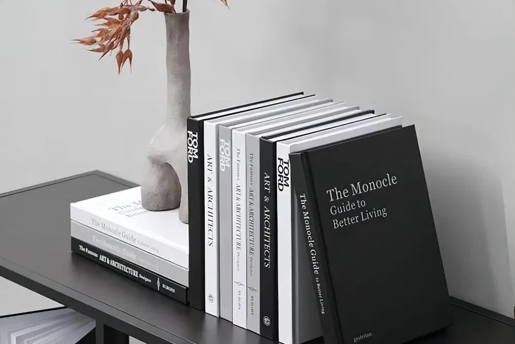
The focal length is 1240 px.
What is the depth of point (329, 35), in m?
1.706
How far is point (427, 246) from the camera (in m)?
1.502
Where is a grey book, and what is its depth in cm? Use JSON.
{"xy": [255, 194], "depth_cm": 147.2}
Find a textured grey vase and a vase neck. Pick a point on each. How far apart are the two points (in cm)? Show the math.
Textured grey vase: at (174, 129), depth ≈ 167.8 cm
Vase neck: at (178, 69), depth ≈ 166.3 cm
Gap in the image plane ≈ 8.0 cm
Depth gap = 167.8 - 166.3 = 1.5 cm
Total distance = sqrt(gap in the image plane^2 + depth gap^2) = sqrt(8.0^2 + 1.5^2) = 8.1 cm
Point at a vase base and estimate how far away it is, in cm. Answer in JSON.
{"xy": [161, 188], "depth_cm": 171.6}
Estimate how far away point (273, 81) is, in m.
1.802
